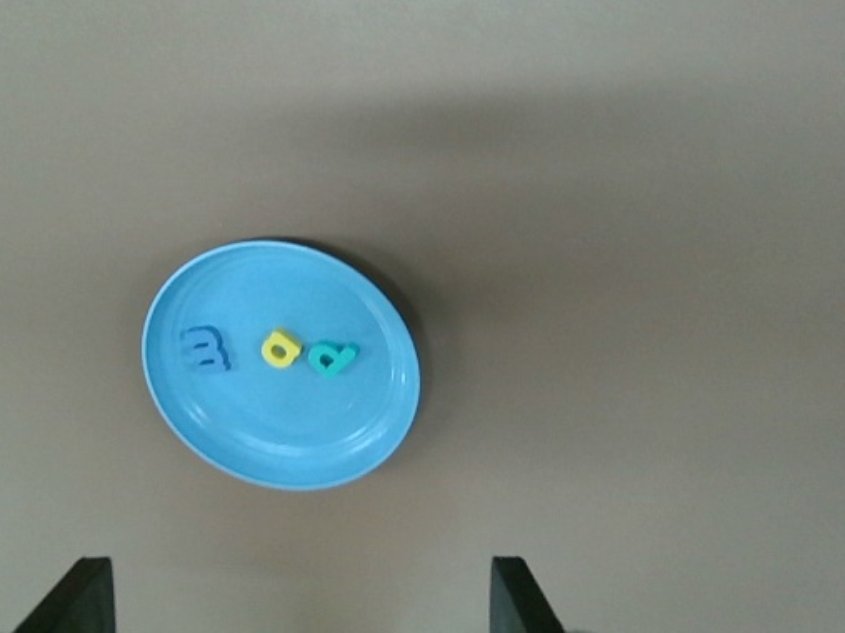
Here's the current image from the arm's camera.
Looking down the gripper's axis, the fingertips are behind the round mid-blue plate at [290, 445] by thirty-three centimetres.
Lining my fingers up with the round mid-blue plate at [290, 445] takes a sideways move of three centimetres to the left.
